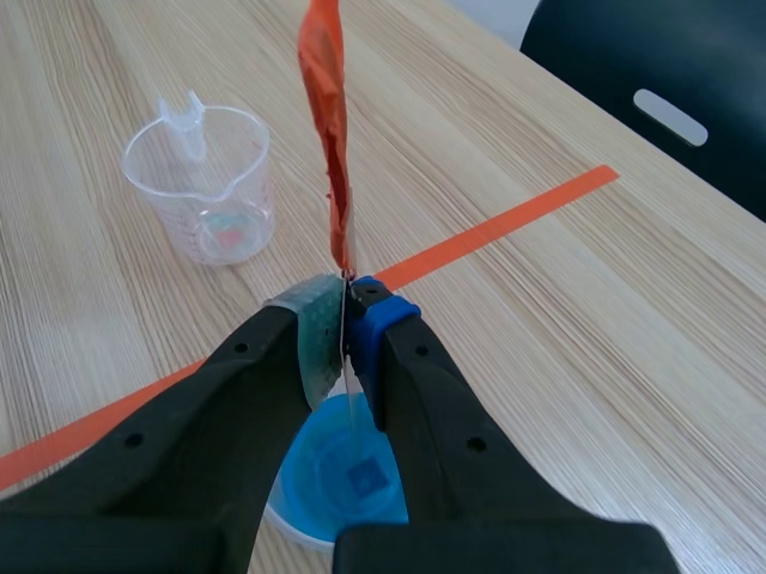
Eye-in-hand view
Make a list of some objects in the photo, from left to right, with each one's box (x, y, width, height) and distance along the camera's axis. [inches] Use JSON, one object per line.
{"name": "orange tape strip", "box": [0, 166, 618, 324], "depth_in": 10.8}
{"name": "clear plastic measuring cup", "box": [123, 91, 151, 173], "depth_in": 14.2}
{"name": "blue bowl", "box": [266, 393, 141, 157], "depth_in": 10.3}
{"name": "black chair", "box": [522, 0, 244, 220], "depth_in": 20.8}

